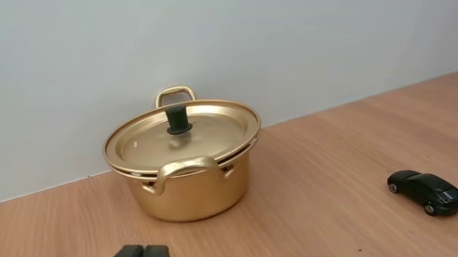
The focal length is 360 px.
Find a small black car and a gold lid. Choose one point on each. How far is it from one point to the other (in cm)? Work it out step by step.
Small black car: at (439, 197), depth ≈ 30.5 cm
Gold lid: at (226, 126), depth ≈ 38.6 cm
Offset across the image ≈ 18.6 cm
Depth offset = 38.6 - 30.5 = 8.1 cm
Distance = √(offset across the image² + depth offset²) = √(18.6² + 8.1²) = 20.3 cm
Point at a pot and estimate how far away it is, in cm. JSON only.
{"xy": [182, 146], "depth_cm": 35.8}
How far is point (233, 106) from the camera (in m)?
0.424
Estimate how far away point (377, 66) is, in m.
0.544
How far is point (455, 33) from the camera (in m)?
0.553
